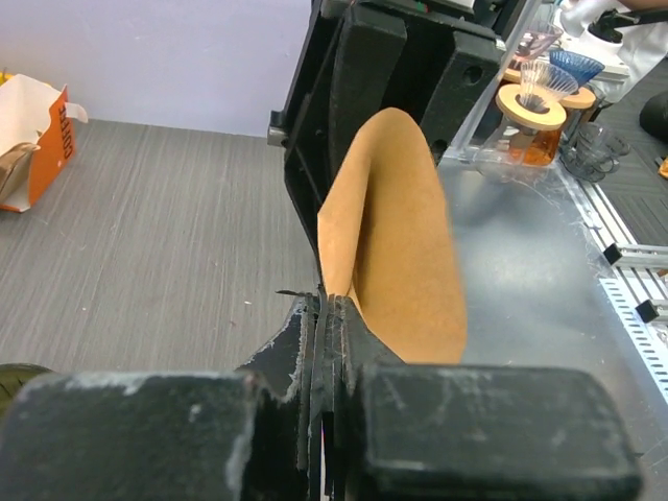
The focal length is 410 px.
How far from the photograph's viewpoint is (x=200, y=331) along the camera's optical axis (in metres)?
0.497

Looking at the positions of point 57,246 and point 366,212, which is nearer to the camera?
point 366,212

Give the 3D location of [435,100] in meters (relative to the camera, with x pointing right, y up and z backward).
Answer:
(0.041, 0.061, -0.165)

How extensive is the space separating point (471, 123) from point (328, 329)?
780 mm

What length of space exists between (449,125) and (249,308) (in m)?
0.407

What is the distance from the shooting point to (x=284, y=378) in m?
0.073

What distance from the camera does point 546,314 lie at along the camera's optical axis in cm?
60.9

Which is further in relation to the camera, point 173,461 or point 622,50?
point 622,50

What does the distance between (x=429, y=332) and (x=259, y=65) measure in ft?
2.151

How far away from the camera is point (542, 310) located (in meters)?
0.611

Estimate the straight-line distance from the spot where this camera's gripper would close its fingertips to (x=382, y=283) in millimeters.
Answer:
23

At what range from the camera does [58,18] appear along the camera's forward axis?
61.1 centimetres

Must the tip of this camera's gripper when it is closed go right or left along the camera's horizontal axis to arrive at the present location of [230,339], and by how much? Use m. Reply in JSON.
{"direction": "left", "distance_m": 0.124}

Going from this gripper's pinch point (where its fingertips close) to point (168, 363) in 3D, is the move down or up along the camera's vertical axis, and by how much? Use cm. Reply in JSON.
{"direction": "down", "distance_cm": 10.9}

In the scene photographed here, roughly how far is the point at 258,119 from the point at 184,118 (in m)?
0.131

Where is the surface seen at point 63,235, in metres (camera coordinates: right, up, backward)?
(-0.367, 0.023, -0.547)

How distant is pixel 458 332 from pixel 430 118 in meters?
0.088

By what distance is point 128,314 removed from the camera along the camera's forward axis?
19.47 inches

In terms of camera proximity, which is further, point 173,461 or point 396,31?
point 396,31

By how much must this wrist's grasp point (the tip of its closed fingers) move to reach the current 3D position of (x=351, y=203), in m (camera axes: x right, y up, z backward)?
(0.009, 0.036, 0.000)

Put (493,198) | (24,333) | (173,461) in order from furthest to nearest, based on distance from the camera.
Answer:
(493,198) → (24,333) → (173,461)

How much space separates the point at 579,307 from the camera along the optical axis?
2.064ft

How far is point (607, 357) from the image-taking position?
58.0 centimetres

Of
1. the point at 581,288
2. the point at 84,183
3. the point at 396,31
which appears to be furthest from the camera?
the point at 581,288

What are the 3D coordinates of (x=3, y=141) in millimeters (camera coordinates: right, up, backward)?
(-425, 143, -520)

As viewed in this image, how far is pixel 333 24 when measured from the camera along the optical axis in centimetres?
15.3

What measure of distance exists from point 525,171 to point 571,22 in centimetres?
73.2
